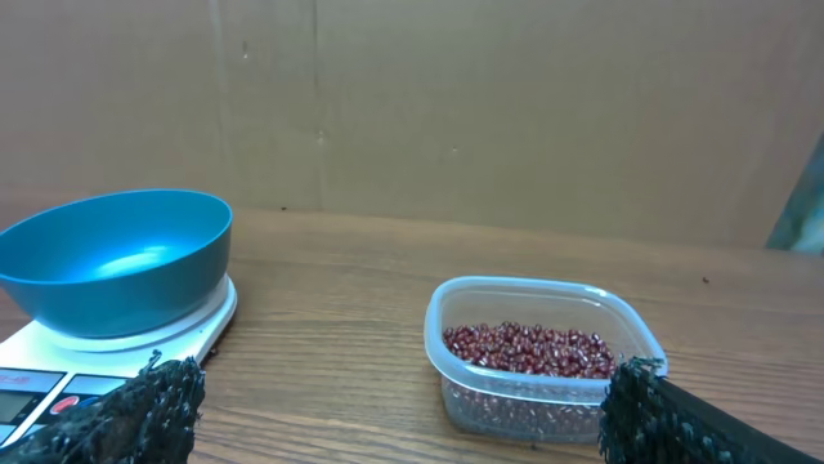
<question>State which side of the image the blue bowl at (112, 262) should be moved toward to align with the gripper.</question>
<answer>right</answer>
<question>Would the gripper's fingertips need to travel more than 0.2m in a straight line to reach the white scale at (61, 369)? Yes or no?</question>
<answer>Yes.</answer>
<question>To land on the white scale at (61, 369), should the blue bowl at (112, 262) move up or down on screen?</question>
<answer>down</answer>
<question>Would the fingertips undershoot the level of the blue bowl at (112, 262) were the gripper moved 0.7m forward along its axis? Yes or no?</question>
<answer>No.</answer>
